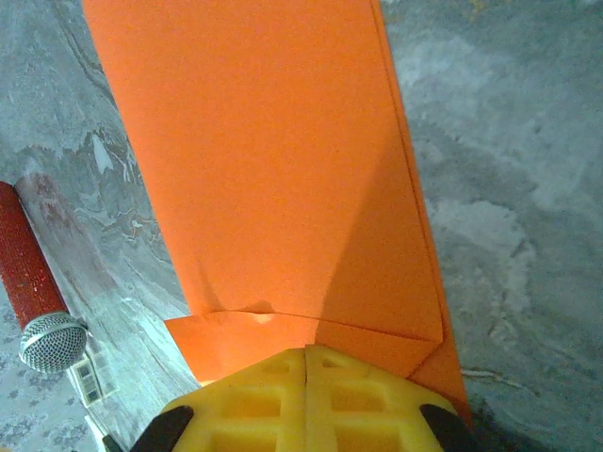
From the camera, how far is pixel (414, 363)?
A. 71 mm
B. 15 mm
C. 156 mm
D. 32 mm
A.
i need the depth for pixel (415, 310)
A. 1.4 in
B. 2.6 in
B.
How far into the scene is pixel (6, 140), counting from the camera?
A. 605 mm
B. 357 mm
B.
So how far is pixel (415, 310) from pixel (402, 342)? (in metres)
0.009 m
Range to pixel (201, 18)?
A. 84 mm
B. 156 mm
A.
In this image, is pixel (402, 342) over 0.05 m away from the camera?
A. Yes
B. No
A.
